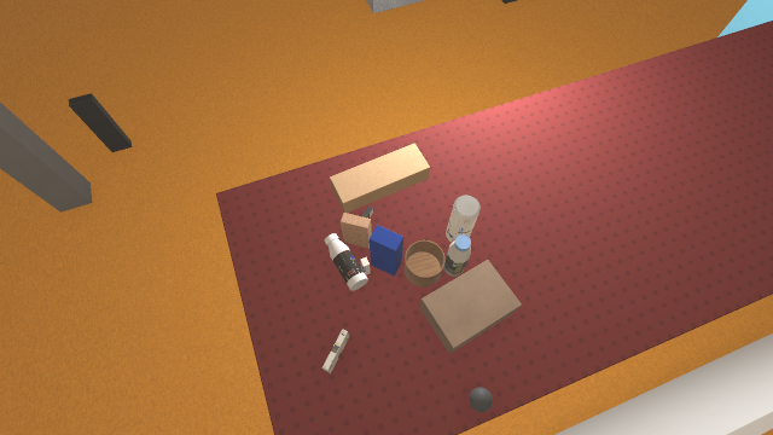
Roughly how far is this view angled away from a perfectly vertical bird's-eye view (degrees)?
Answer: 27
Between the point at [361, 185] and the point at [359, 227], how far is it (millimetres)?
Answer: 137
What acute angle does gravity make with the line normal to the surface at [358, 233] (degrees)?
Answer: 90
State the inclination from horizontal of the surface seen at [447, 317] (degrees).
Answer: 0
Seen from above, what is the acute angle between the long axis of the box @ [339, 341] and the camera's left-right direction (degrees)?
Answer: 64
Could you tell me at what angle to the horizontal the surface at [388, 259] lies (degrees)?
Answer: 90
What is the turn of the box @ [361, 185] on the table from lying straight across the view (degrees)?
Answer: 26
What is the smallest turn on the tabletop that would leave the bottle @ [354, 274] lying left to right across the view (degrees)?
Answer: 58
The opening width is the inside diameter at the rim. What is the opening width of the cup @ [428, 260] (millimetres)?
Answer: 77
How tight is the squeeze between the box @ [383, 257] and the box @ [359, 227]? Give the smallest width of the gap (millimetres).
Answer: 22
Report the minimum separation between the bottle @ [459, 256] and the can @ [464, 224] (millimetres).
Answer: 30
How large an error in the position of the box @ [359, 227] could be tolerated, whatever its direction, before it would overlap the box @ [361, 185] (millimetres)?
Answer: 50
